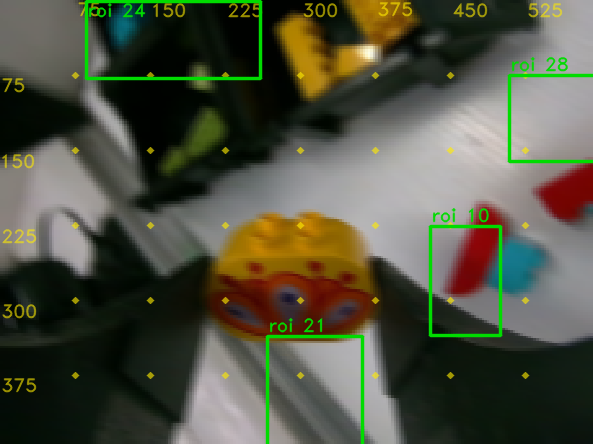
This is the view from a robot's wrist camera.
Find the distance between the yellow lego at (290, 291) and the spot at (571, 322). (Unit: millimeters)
approx 202 mm
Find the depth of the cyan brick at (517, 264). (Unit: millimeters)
The depth is 210 mm.
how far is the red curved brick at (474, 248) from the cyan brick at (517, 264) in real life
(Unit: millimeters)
24 mm
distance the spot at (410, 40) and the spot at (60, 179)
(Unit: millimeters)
Close to 520 mm.
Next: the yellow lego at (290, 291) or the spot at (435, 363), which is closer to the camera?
the spot at (435, 363)
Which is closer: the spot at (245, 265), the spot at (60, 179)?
The spot at (245, 265) is the nearer one.
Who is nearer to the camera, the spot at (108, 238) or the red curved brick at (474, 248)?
the red curved brick at (474, 248)
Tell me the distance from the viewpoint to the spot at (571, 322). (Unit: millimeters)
Close to 225 mm.
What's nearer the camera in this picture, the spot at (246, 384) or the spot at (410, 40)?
It looks like the spot at (410, 40) is nearer.
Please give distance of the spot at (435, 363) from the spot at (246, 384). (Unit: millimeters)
About 347 mm, straight-line.
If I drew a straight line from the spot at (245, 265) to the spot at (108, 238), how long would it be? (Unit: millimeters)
The distance is about 423 mm.
